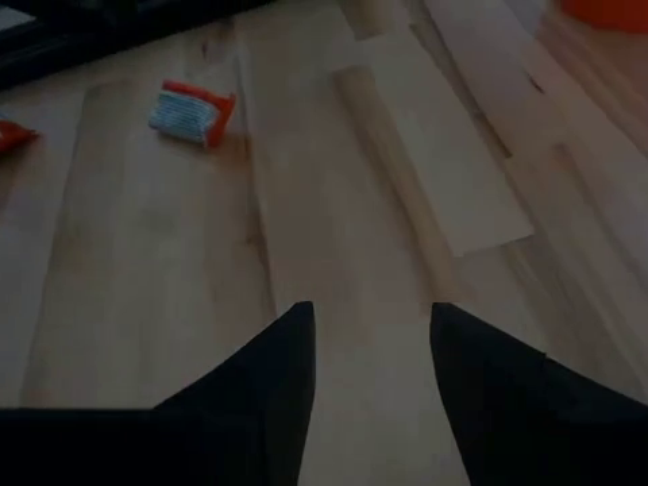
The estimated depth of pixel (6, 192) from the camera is 0.324 metres.
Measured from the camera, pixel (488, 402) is 0.074 metres away.
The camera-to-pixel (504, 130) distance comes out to 0.254 metres.
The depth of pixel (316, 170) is 0.268 metres.
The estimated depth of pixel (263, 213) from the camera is 0.258 metres.
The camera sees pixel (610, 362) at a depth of 0.173 metres.
